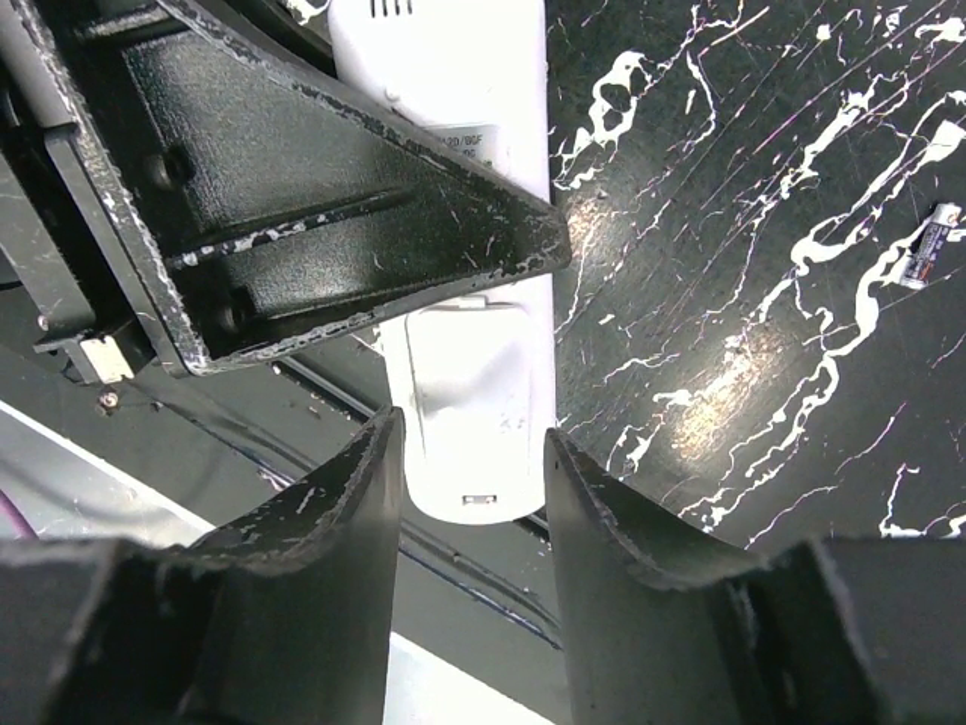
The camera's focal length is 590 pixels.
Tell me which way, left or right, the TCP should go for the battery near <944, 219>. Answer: Right
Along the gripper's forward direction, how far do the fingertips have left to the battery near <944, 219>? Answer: 15.8 cm
